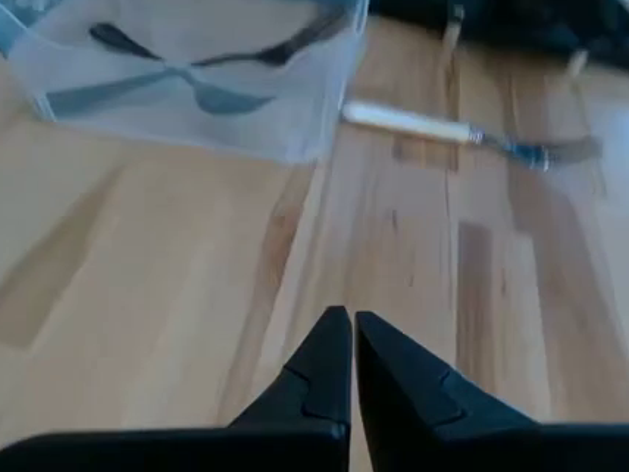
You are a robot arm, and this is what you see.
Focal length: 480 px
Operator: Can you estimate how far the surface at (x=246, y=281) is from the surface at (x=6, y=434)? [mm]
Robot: Around 112 millimetres.
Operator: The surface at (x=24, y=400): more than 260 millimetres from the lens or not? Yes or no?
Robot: No
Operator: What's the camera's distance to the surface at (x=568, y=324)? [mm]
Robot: Roughly 238 millimetres.
